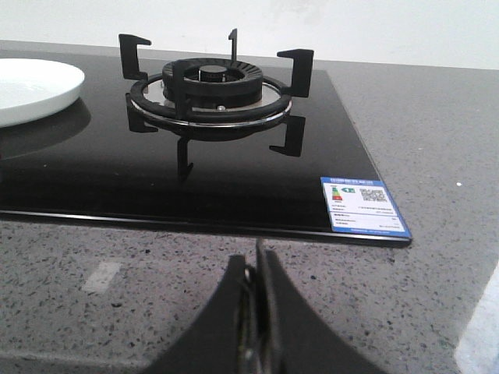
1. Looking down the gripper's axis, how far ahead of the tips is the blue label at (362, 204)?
13.8 centimeters
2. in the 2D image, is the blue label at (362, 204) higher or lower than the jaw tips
higher
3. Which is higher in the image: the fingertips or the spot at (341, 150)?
the spot at (341, 150)
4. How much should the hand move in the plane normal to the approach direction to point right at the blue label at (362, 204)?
7.3 centimeters right, then 3.7 centimeters down
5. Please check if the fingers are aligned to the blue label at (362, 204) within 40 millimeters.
no
